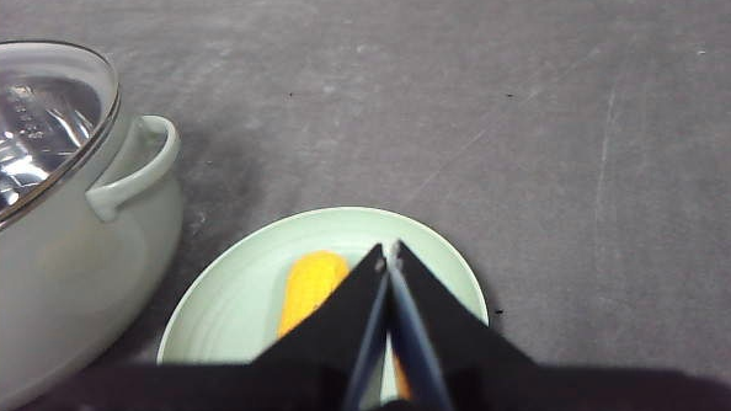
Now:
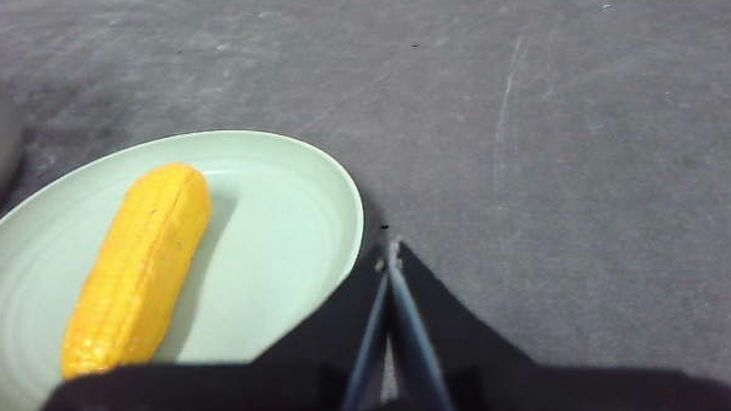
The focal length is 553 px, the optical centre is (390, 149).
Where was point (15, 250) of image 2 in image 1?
[197, 321]
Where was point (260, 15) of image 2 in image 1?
[358, 49]
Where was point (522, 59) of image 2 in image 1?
[616, 119]
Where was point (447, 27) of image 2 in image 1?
[540, 73]
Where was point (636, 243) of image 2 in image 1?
[728, 346]
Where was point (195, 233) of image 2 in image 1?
hidden
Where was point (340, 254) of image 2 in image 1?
hidden
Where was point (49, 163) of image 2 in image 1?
[201, 221]
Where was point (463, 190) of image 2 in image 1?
[567, 275]
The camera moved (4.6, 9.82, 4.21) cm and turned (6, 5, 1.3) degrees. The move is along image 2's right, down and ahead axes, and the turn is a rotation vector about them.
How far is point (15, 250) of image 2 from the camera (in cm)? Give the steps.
In image 1: (197, 321)
Lens distortion: small
Without the rotation = (197, 321) rotated by (-6, -5, -1.3) degrees = (137, 400)
Shift in y = 400 - 250 = 150 px
Pixels from centre = 400 - 149 = 251 px
Depth = (focal length * move down - pixels from centre * move ahead) / shift = (553 * 9.82 - 251 * 4.21) / 150 = (5430.46 - 1056.71) / 150 = 4373.75 / 150 = 29.2 cm
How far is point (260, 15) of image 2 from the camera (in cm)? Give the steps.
In image 1: (358, 49)
Lens distortion: small
Without the rotation = (358, 49) rotated by (-6, -5, -1.3) degrees = (308, 109)
Shift in y = 109 - 15 = 94 px
Pixels from centre = 109 - 149 = -40 px
Depth = (focal length * move down - pixels from centre * move ahead) / shift = (553 * 9.82 - (-40) * 4.21) / 94 = (5430.46 - (-168.4)) / 94 = 5598.86 / 94 = 59.6 cm
